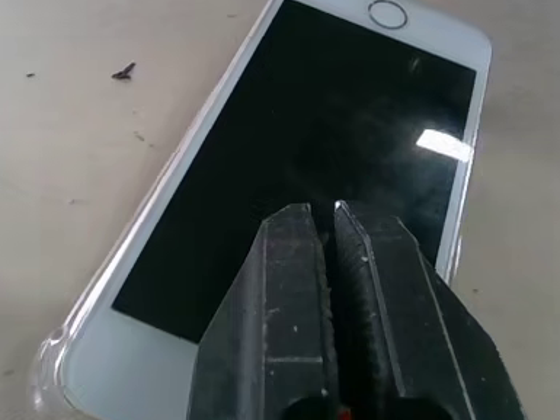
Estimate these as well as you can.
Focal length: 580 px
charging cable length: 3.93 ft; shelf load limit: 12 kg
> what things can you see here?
a white phone in a clear case, a pair of dark gripper jaws and some small bits of debris.
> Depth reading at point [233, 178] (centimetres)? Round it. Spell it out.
eleven centimetres
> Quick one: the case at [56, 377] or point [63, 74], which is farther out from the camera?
point [63, 74]
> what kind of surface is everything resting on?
a plain, pale beige surface
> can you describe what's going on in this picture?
a white smartphone with a dark screen lies at an angle on a pale surface, with a clear case around it. the dark jaws of a gripper reach in from the bottom, over part of the phone. a bright reflection shows on the screen, and a few small dark specks are scattered nearby.
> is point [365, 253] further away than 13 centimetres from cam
no
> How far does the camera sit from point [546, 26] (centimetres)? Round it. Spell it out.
seventeen centimetres
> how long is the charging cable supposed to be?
3.93 ft
